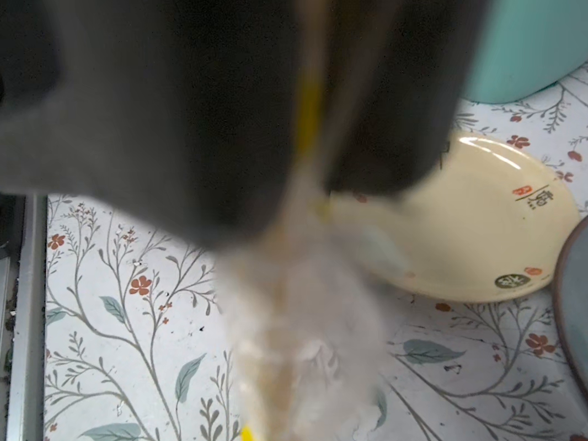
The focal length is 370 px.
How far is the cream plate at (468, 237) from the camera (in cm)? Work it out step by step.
Physical size ≈ 14.1 cm
Opposite edges: (375, 274), (558, 179)
Apparent size = √((558 - 375)² + (274 - 179)²) = 206 px
Distance = focal length · physical size / apparent size = 370 · 14.1 / 206 = 25.3 cm
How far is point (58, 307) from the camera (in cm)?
25.6
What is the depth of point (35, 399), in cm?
22.1
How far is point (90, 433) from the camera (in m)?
0.202
